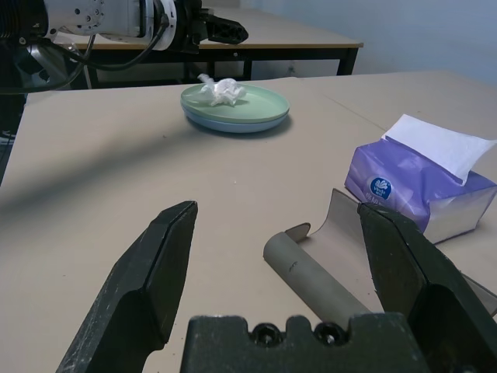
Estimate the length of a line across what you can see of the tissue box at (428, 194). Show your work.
Actual span ≈ 14.6 cm
Endpoints: (353, 157), (478, 219)
Span in pixels = sqrt((478 - 353)^2 + (219 - 157)^2) = 140 px
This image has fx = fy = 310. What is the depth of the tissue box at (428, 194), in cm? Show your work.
Distance = focal length * actual span / span in pixels = 310 * 14.6 / 140 = 32.3 cm
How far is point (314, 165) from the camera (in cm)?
42.4
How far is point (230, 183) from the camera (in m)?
0.369
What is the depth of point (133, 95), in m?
0.569
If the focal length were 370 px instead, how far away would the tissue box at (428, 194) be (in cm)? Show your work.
Distance = focal length * actual span / span in pixels = 370 * 14.6 / 140 = 38.6 cm
